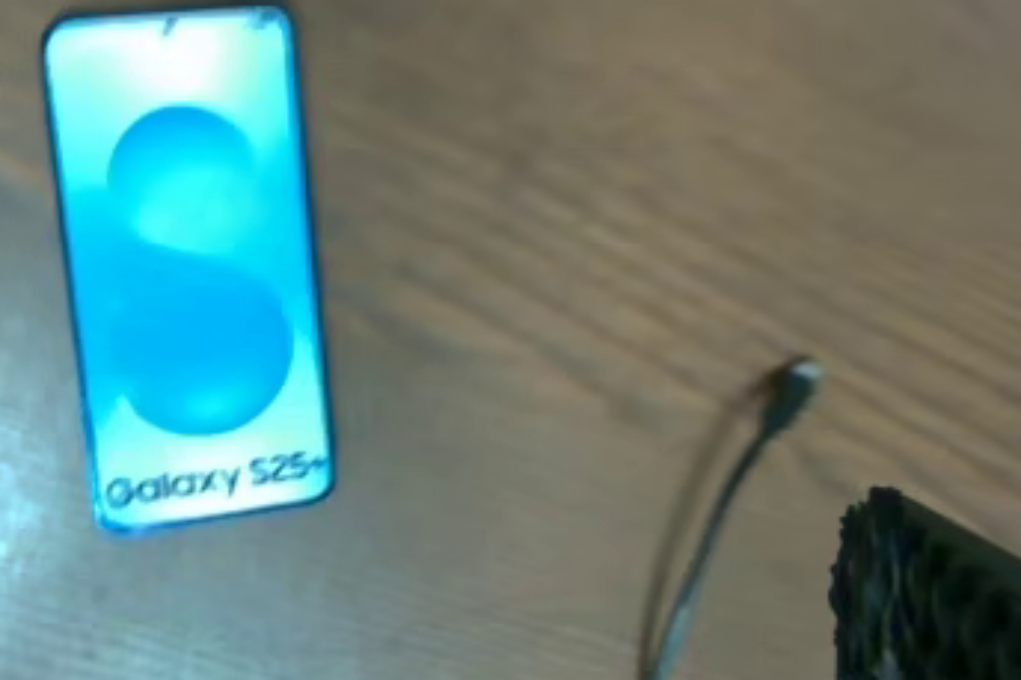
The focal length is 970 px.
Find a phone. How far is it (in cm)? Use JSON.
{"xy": [176, 114], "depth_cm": 29.4}
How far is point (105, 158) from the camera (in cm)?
29.1
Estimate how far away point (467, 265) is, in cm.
32.5
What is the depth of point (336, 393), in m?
0.319
